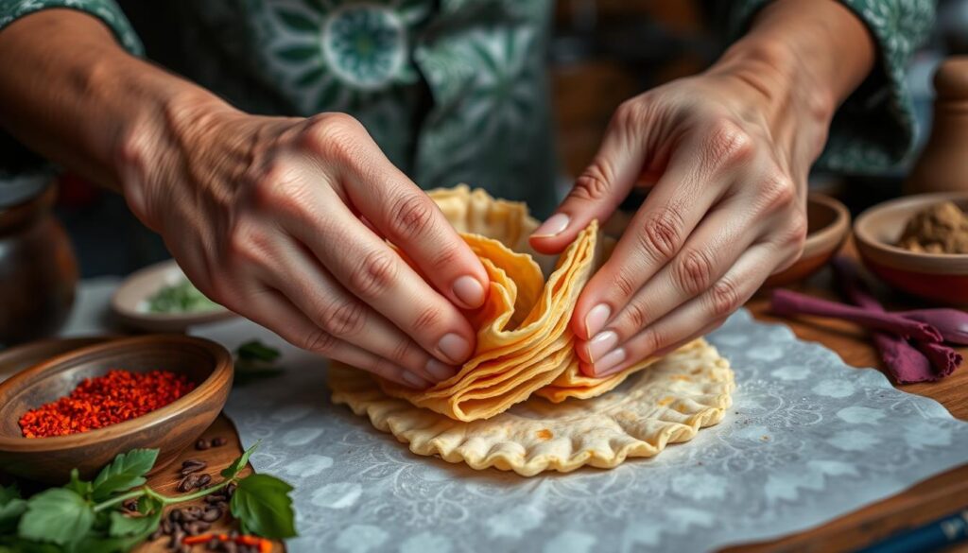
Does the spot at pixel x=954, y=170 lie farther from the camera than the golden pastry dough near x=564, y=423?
Yes
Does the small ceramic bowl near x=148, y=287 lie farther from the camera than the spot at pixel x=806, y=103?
Yes
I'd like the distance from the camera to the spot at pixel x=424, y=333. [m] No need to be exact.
0.54 meters
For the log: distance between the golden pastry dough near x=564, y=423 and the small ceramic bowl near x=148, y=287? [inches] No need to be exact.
14 inches
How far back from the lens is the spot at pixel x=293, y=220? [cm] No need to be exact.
52 centimeters
